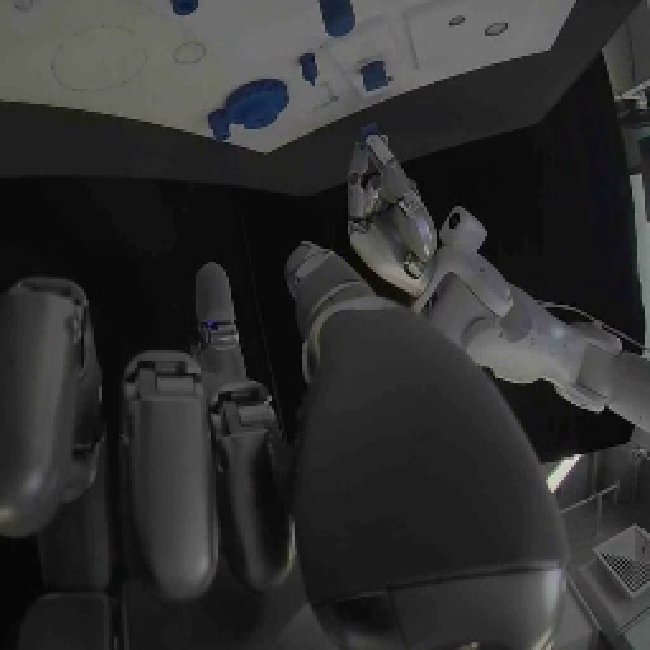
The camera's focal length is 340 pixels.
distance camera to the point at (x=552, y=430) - 120 cm
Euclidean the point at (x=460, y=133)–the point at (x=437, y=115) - 16 cm
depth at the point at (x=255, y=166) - 52 cm
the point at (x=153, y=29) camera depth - 16 cm
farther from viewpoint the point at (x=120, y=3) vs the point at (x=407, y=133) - the point at (x=407, y=133)
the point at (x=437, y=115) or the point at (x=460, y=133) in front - the point at (x=437, y=115)
